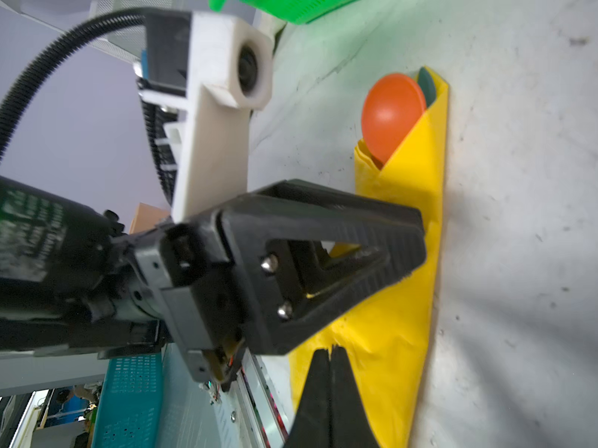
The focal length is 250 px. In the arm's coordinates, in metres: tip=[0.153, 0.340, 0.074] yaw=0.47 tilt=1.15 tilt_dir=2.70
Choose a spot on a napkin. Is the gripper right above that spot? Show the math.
Napkin: pixel (400, 329)
Going straight down, the gripper lands at: (399, 349)
Error right in the image: about 0.000 m
Error up in the image: about 0.008 m
Image right, in the arm's axes = (cos(yaw), sin(yaw)) = (cos(0.47), sin(0.47)) = (0.892, 0.453)
Image up, in the arm's axes = (-sin(yaw), cos(yaw)) = (-0.453, 0.892)
Move = error right * image right + error up * image up = 0.000 * (0.892, 0.453) + 0.008 * (-0.453, 0.892) = (-0.004, 0.007) m
New position = tip + move = (0.153, 0.340) + (-0.004, 0.007) = (0.149, 0.347) m
Distance to move = sqrt((-0.004)^2 + 0.007^2) = 0.008 m
Lined up (within 0.02 m)? 0.008 < 0.02, so yes
